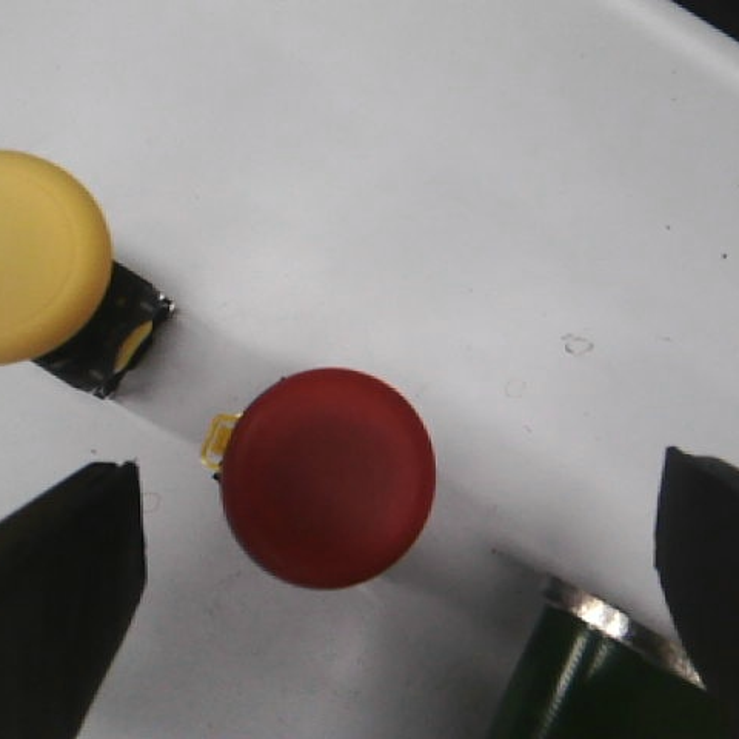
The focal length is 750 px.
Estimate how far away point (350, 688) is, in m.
0.20
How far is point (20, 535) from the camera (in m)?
0.08
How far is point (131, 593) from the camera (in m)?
0.10
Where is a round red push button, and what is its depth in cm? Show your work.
Location: (330, 474)
Edges: (232, 535), (423, 421)
Size in the image = √((423 - 232)² + (535 - 421)²) = 222 px
Physical size ≈ 3.9 cm
Depth = focal length × physical size / size in the image = 750 × 3.9 / 222 = 13.2 cm
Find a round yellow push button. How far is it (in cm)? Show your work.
Location: (3, 256)
Edges: (10, 151), (10, 362)
Size in the image = 362 - 151 = 211 px
Physical size ≈ 3.8 cm
Depth = focal length × physical size / size in the image = 750 × 3.8 / 211 = 13.5 cm
